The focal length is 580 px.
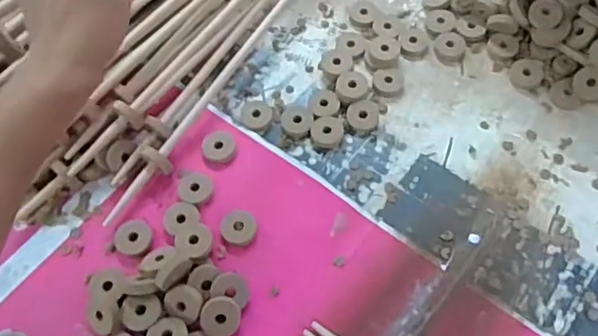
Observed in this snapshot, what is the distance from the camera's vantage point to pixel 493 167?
593 millimetres

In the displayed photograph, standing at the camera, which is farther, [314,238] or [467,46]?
[467,46]

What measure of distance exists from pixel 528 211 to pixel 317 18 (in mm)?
328

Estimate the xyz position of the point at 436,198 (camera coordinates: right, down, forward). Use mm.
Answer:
(139, 31, 581)

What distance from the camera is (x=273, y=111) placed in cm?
63.0

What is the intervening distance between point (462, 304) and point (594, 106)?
274 millimetres

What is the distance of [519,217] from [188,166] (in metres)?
0.338

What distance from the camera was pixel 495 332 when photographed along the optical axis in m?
0.516

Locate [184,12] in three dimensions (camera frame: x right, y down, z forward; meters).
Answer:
(-0.128, -0.175, 0.648)

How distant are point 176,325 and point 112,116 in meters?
0.219

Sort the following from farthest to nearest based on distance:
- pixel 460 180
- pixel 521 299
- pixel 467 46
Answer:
pixel 467 46 → pixel 460 180 → pixel 521 299

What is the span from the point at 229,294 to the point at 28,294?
0.635 feet

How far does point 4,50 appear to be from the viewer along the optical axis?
0.449m

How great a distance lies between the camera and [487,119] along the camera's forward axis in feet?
2.032

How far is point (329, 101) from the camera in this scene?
63.1 cm

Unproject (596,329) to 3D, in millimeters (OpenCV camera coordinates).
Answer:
(268, 146, 513)

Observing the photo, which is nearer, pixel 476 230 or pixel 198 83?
pixel 476 230

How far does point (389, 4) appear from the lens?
695 millimetres

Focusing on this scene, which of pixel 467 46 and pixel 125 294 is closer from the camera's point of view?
pixel 125 294

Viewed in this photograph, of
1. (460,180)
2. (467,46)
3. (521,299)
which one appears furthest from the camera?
(467,46)

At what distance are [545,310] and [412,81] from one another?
278 millimetres

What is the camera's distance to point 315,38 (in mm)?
678

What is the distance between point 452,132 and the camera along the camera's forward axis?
614 mm
